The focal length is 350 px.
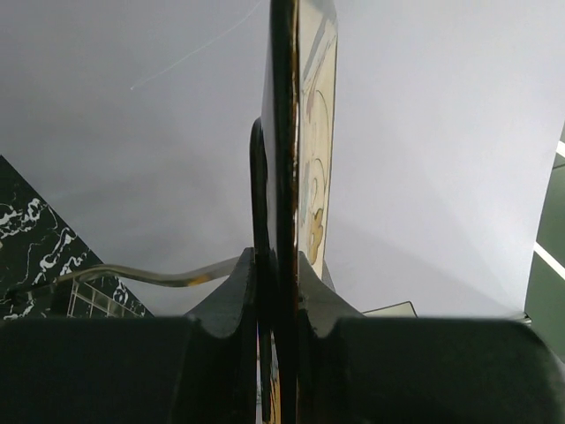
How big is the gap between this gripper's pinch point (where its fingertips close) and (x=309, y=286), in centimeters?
4.9

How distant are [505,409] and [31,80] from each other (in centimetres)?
60.2

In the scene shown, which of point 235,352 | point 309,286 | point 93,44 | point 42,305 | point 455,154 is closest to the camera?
point 235,352

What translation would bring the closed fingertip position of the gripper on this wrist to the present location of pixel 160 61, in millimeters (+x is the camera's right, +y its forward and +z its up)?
(-167, 319, 230)

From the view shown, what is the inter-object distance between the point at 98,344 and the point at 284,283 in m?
0.070

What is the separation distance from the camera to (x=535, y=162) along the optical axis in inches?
26.54

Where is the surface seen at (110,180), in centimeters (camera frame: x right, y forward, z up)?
(-28.9, 57.2, 5.8)

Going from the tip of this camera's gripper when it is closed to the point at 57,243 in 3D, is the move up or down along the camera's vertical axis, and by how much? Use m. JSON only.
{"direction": "down", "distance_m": 0.028}

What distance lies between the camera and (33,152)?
0.526 meters

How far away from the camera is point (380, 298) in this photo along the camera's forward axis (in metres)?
0.879

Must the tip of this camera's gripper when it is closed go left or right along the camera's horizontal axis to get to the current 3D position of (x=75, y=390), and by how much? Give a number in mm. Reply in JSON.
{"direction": "left", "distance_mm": 16}

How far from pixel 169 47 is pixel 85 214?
33.3cm

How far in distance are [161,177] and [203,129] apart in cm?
11.6

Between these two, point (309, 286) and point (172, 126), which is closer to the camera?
point (309, 286)

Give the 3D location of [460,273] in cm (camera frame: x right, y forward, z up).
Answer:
(44.7, 86.5, -14.7)

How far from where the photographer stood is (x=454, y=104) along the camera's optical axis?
1.868ft

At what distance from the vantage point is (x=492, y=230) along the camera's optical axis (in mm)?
781

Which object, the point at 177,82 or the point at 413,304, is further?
the point at 413,304

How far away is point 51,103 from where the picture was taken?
48.6cm

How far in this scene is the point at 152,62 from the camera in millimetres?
468

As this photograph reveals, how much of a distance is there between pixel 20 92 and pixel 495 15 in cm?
68.1

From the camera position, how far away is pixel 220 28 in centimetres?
45.4

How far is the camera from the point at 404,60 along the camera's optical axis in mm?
511

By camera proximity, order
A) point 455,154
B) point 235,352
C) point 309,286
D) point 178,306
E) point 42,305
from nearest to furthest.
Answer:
point 235,352 → point 309,286 → point 42,305 → point 455,154 → point 178,306

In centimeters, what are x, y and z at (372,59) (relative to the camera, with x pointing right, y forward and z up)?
(13.0, 50.4, 22.9)

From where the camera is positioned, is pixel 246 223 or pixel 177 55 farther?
pixel 246 223

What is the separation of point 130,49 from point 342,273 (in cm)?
59.8
